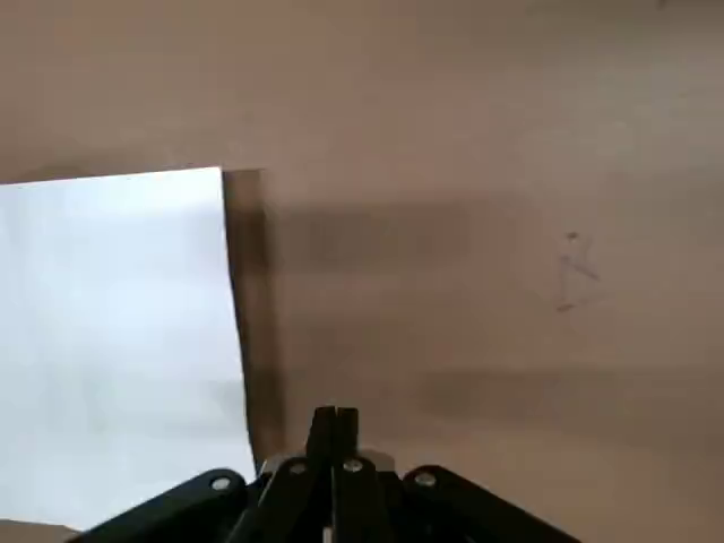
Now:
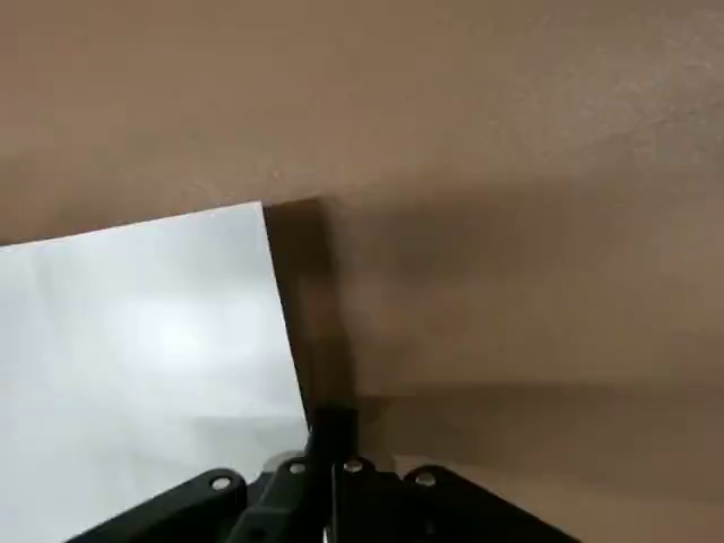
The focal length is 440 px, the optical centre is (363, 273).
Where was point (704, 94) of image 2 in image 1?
[513, 123]
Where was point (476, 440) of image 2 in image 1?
[359, 360]
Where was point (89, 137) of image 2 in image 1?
[67, 100]
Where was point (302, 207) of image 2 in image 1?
[242, 175]
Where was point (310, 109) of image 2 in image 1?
[253, 100]
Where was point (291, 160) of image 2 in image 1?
[235, 137]
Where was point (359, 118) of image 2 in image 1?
[289, 111]
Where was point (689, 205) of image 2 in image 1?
[503, 196]
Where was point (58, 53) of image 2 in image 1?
[43, 26]
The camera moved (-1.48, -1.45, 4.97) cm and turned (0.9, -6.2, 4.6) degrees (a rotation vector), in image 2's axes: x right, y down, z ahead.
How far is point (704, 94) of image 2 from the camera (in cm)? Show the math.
Match in image 1: (513, 123)
Lens distortion: small
Without the rotation = (513, 123) rotated by (-0.9, 6.2, -4.6) degrees = (554, 111)
Disparity in x = 554 - 704 = -150 px
Pixels from centre = 554 - 363 = 191 px
Depth = (focal length * move right - pixels from centre * move ahead) / disparity = (440 * (-1.48) - 191 * 4.97) / (-150) = (-651.2 - 949.27) / (-150) = -1600.47 / (-150) = 10.7 cm
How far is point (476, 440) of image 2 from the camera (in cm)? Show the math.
Match in image 1: (359, 360)
Lens distortion: small
Without the rotation = (359, 360) rotated by (-0.9, 6.2, -4.6) degrees = (414, 366)
Disparity in y = 366 - 440 = -74 px
Pixels from centre = 366 - 273 = 93 px
Depth = (focal length * move down - pixels from centre * move ahead) / disparity = (440 * (-1.45) - 93 * 4.97) / (-74) = (-638 - 462.21) / (-74) = -1100.21 / (-74) = 14.9 cm
